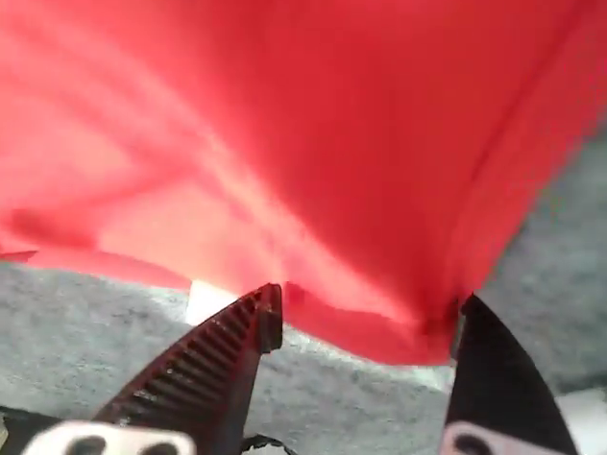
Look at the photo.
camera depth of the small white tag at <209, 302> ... 0.162 m.
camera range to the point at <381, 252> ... 0.126 m.
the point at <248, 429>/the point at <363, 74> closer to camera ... The point at <363, 74>.
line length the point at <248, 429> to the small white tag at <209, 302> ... 0.124 m.
